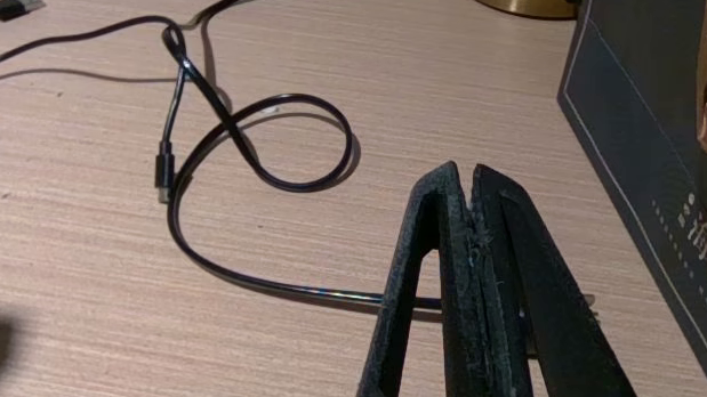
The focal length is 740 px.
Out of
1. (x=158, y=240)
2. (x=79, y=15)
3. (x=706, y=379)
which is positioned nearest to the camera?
(x=706, y=379)

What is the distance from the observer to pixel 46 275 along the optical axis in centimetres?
31.6

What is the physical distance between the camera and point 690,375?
28.5cm

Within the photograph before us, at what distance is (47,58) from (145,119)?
8.8 centimetres

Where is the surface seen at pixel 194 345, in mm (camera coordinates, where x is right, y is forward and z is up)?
(-61, 290, -57)

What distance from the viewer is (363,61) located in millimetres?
443

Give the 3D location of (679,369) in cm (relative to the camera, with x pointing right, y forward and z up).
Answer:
(13.0, 28.7, -6.8)

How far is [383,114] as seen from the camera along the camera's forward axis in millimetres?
404

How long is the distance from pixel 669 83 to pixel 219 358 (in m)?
0.21

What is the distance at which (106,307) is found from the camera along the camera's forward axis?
0.30m

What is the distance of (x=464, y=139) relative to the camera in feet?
1.28

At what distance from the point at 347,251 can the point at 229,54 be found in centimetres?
17.5

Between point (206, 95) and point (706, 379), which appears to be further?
point (206, 95)

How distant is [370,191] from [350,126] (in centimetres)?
5.3

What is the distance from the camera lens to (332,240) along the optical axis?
33.4 centimetres

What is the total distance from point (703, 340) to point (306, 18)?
1.012ft

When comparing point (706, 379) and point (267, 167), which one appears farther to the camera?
point (267, 167)

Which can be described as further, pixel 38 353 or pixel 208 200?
pixel 208 200

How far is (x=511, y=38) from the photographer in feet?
1.54

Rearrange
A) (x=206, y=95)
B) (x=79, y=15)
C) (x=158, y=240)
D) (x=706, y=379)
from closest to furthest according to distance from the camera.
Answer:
(x=706, y=379) → (x=158, y=240) → (x=206, y=95) → (x=79, y=15)

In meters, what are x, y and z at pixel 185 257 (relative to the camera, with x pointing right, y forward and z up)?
(-0.072, 0.324, -0.025)

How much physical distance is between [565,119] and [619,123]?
0.213ft

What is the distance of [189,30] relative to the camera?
46.5 centimetres
